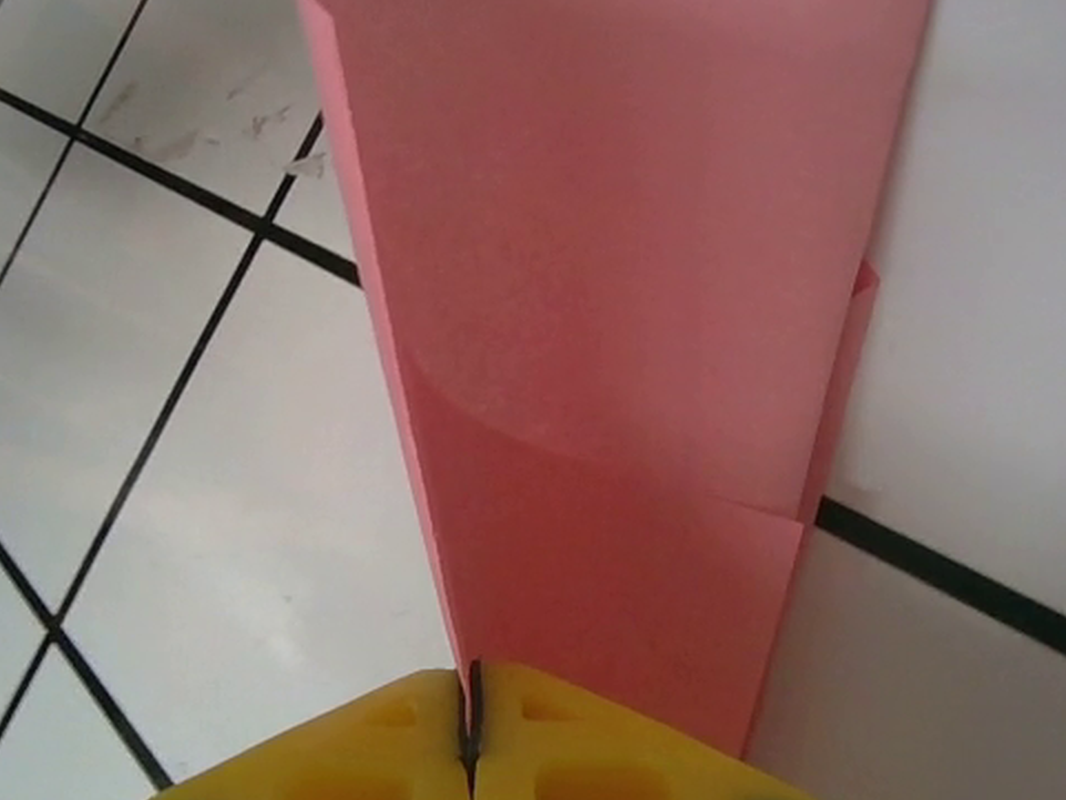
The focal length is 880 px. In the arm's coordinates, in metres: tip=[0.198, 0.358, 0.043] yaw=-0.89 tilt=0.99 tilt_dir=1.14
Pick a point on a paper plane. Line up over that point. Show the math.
Paper plane: at (632, 253)
Spot straight below the gripper: (608, 723)
Offset right in the picture ≈ 0.015 m
Offset up in the picture ≈ 0.061 m
Picture right, in the arm's axes = (cos(yaw), sin(yaw)) = (cos(-0.89), sin(-0.89)) = (0.629, -0.777)
Picture up, in the arm's axes = (-sin(yaw), cos(yaw)) = (0.777, 0.629)
Move = offset right × picture right + offset up × picture up = 0.015 × (0.629, -0.777) + 0.061 × (0.777, 0.629) = (0.057, 0.027) m
Goal = tip + move = (0.198, 0.358) + (0.057, 0.027) = (0.255, 0.385) m
Distance to move = √(0.057² + 0.027²) = 0.063 m
Lined up already (within 0.02 m)? 0.063 ≥ 0.02, so no
